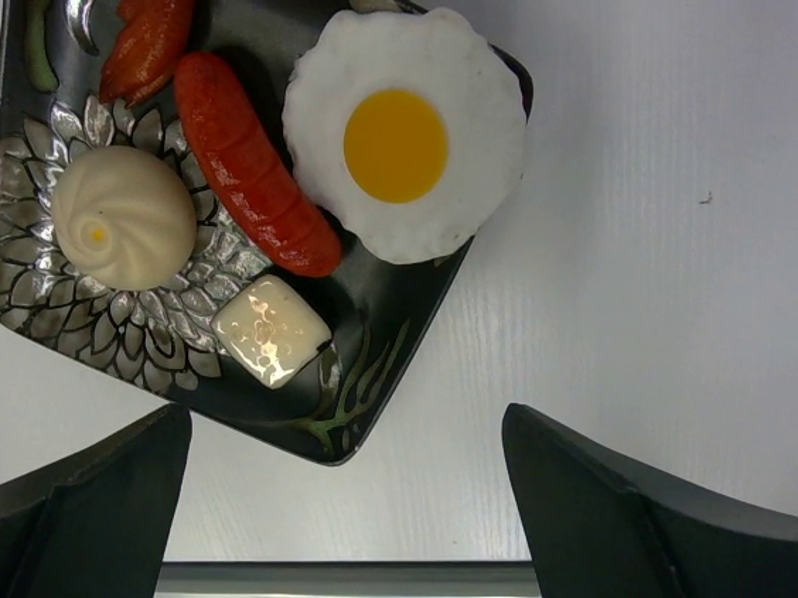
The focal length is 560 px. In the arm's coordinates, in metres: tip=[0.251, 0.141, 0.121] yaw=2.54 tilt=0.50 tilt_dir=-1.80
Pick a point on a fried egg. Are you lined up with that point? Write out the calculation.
Fried egg: pixel (403, 113)
Going straight down, the gripper lands at: (389, 303)
Gap right in the image ≈ 0.005 m
Gap up in the image ≈ 0.075 m
Image right, in the arm's axes = (cos(yaw), sin(yaw)) = (cos(2.54), sin(2.54)) = (-0.824, 0.566)
Image up, in the arm's axes = (-sin(yaw), cos(yaw)) = (-0.566, -0.824)
Move = gap right × image right + gap up × image up = 0.005 × (-0.824, 0.566) + 0.075 × (-0.566, -0.824) = (-0.047, -0.059) m
Goal = tip + move = (0.251, 0.141) + (-0.047, -0.059) = (0.204, 0.082) m
Length of the move = √((-0.047)² + (-0.059)²) = 0.075 m
Lined up (within 0.02 m)? 0.075 ≥ 0.02, so no
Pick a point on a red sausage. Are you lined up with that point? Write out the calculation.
Red sausage: pixel (262, 197)
Going straight down, the gripper lands at: (389, 303)
Gap right in the image ≈ -0.046 m
Gap up in the image ≈ 0.046 m
Image right, in the arm's axes = (cos(yaw), sin(yaw)) = (cos(2.54), sin(2.54)) = (-0.824, 0.566)
Image up, in the arm's axes = (-sin(yaw), cos(yaw)) = (-0.566, -0.824)
Move = gap right × image right + gap up × image up = -0.046 × (-0.824, 0.566) + 0.046 × (-0.566, -0.824) = (0.012, -0.064) m
Goal = tip + move = (0.251, 0.141) + (0.012, -0.064) = (0.263, 0.077) m
Length of the move = √(0.012² + (-0.064)²) = 0.065 m
Lined up (within 0.02 m)? 0.065 ≥ 0.02, so no
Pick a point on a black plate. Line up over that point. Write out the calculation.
Black plate: pixel (149, 338)
Going straight down, the gripper lands at: (389, 303)
Gap right in the image ≈ -0.117 m
Gap up in the image ≈ -0.026 m
Image right, in the arm's axes = (cos(yaw), sin(yaw)) = (cos(2.54), sin(2.54)) = (-0.824, 0.566)
Image up, in the arm's axes = (-sin(yaw), cos(yaw)) = (-0.566, -0.824)
Move = gap right × image right + gap up × image up = -0.117 × (-0.824, 0.566) + (-0.026) × (-0.566, -0.824) = (0.111, -0.045) m
Goal = tip + move = (0.251, 0.141) + (0.111, -0.045) = (0.362, 0.096) m
Length of the move = √(0.111² + (-0.045)²) = 0.120 m
Already lined up (within 0.02 m)? 0.120 ≥ 0.02, so no
